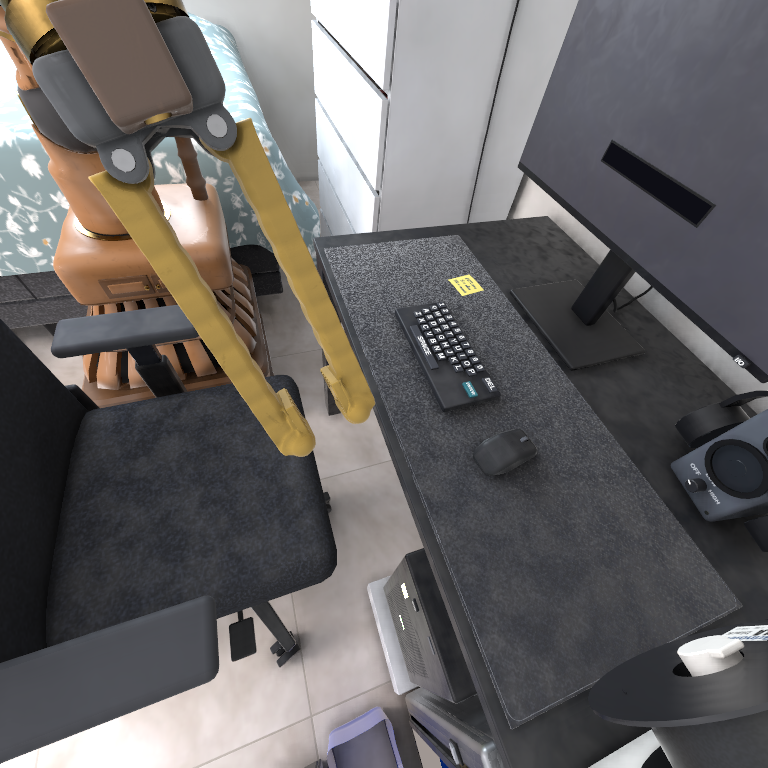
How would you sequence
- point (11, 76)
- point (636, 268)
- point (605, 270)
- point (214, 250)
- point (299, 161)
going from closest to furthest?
point (636, 268) < point (605, 270) < point (214, 250) < point (11, 76) < point (299, 161)

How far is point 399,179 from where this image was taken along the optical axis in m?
1.000

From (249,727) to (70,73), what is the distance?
1.242m

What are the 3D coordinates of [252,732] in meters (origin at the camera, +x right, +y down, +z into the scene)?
(-0.323, 0.856, 0.883)

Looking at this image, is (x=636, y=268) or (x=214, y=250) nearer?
(x=636, y=268)

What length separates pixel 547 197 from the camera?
42.46 inches

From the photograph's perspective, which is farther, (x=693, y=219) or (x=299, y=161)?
(x=299, y=161)

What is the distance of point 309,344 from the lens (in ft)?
5.405

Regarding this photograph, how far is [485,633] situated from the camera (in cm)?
42.8

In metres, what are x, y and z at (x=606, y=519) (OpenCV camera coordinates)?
(0.326, 0.198, 0.526)

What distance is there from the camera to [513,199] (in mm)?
1174

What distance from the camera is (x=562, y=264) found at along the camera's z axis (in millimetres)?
918

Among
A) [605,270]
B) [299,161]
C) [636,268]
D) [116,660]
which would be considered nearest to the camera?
[116,660]

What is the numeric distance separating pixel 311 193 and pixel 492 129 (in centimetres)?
178.9

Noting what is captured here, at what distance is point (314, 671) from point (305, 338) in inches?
48.07

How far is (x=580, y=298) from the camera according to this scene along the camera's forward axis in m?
0.761

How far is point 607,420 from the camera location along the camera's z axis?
2.091 feet

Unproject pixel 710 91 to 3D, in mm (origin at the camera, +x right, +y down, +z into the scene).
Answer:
(408, -366, 449)

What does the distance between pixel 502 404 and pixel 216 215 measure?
882 mm

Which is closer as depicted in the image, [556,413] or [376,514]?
[556,413]

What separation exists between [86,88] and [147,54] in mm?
34

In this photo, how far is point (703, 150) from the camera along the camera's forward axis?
0.468m

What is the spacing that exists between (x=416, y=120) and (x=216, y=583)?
109.1cm
